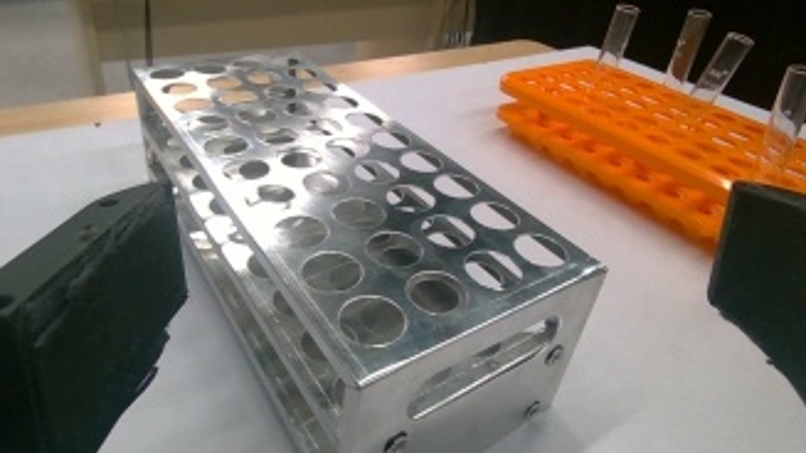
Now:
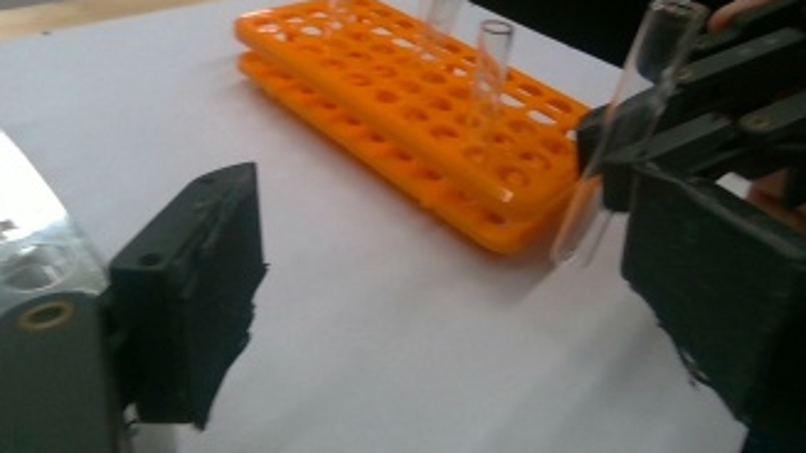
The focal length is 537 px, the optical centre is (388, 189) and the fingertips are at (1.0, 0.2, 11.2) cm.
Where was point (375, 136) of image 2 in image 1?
[641, 176]
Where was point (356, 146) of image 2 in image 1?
[626, 184]
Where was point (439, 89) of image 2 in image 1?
[703, 136]
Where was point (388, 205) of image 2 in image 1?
[659, 237]
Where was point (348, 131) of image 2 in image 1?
[615, 172]
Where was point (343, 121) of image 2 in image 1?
[607, 163]
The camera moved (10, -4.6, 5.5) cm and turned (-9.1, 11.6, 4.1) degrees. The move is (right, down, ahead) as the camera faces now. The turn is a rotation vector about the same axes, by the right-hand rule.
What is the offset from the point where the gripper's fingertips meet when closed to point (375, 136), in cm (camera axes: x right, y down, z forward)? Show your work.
Same point in image 1: (641, 176)
Lens distortion: small
With the camera's turn undone = (641, 176) rotated by (9.1, -11.6, -4.1) degrees = (517, 80)
Disparity in x = 517 - 375 = 142 px
Pixels from centre = 517 - 388 = 129 px
Depth = (focal length * move right - pixels from centre * move ahead) / disparity = (537 * 10 - 129 * 5.5) / 142 = (5370 - 709.5) / 142 = 4660.5 / 142 = 32.8 cm
Right of the camera = (x - centre x) * depth / focal length = (375 - 388) * 32.8 / 537 = -0.8 cm
Down from the camera = (y - centre y) * depth / focal length = (136 - 189) * 32.8 / 537 = -3.2 cm
Offset = (right, down, depth) - fingertips = (-0.8, -3.2, 32.8) - (1.0, 0.2, 11.2) = (-1.8, -3.4, 21.6) cm
Would closing now pinch that exact spot? no
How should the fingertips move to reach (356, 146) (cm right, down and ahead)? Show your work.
Same point in image 1: (626, 184)
Lens distortion: small
With the camera's turn undone = (626, 184) rotated by (9.1, -11.6, -4.1) degrees = (504, 88)
Disparity in x = 504 - 356 = 148 px
Pixels from centre = 504 - 388 = 116 px
Depth = (focal length * move right - pixels from centre * move ahead) / disparity = (537 * 10 - 116 * 5.5) / 148 = (5370 - 638) / 148 = 4732 / 148 = 32.0 cm
Right of the camera = (x - centre x) * depth / focal length = (356 - 388) * 32.0 / 537 = -1.9 cm
Down from the camera = (y - centre y) * depth / focal length = (146 - 189) * 32.0 / 537 = -2.6 cm
Offset = (right, down, depth) - fingertips = (-1.9, -2.6, 32.0) - (1.0, 0.2, 11.2) = (-2.9, -2.8, 20.8) cm
Would closing now pinch that exact spot? no
